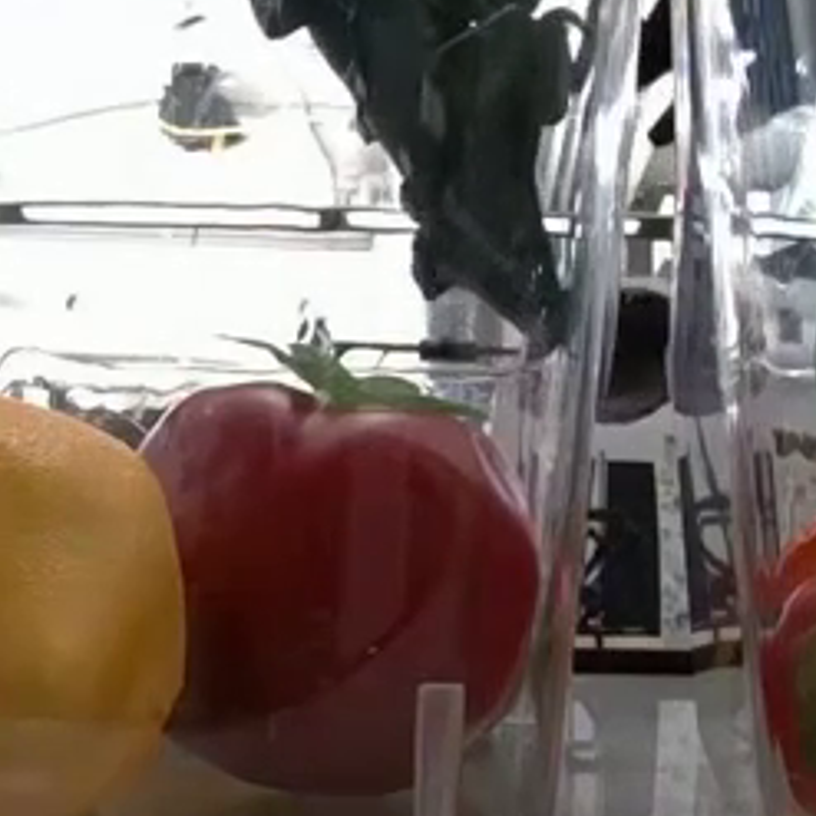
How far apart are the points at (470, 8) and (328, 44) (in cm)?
7.4
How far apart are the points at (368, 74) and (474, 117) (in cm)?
6.0
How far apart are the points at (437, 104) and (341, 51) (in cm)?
11.1
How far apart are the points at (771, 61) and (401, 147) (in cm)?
21.4
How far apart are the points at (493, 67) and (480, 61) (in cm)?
0.5
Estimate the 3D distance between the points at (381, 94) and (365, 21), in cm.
3.2
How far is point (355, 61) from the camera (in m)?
0.47
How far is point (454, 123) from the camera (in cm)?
46.3
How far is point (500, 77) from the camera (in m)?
0.40
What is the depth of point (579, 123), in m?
0.52
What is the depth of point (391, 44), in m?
0.47
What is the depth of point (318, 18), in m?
0.48
